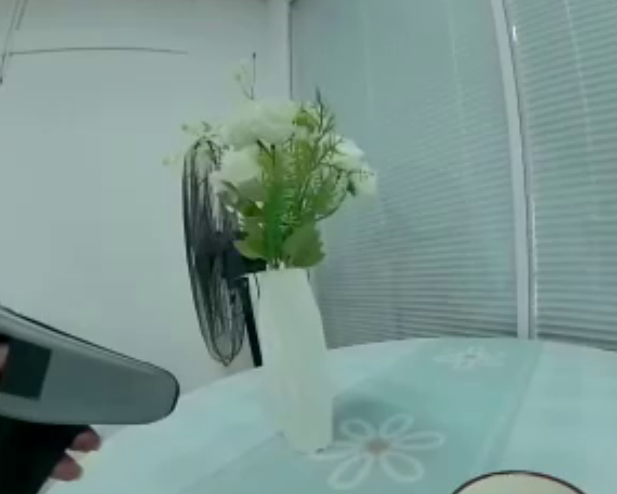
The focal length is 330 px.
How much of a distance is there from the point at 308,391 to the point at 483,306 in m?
0.667

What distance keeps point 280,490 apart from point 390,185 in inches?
39.58

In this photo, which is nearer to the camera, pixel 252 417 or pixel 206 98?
pixel 252 417

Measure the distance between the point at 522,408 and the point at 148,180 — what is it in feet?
5.606

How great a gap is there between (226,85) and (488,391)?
6.175 feet

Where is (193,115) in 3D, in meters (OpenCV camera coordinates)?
(-0.578, -0.654, 1.709)

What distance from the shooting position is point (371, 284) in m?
1.234

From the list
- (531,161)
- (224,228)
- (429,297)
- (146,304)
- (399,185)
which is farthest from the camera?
(146,304)

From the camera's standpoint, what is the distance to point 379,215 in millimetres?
1173

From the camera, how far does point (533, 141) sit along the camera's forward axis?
2.219 feet

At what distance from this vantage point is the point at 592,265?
1.787 ft

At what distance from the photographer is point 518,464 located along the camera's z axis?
0.744 feet

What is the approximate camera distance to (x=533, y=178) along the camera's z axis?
67.7cm

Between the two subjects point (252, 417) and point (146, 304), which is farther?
point (146, 304)

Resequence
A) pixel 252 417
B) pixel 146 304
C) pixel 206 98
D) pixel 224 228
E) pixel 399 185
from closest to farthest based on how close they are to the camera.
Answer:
pixel 252 417
pixel 399 185
pixel 224 228
pixel 146 304
pixel 206 98

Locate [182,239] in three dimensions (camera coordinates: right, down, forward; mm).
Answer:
(-590, -49, 1620)

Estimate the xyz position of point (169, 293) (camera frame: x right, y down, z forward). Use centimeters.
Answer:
(-65.1, 19.2, 156.5)

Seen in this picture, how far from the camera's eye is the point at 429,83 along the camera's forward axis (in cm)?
96.0

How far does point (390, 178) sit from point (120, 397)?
3.589 ft

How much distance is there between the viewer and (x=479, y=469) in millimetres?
239

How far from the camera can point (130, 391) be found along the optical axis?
0.124m

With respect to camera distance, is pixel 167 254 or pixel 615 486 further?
pixel 167 254

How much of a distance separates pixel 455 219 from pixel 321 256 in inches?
26.10
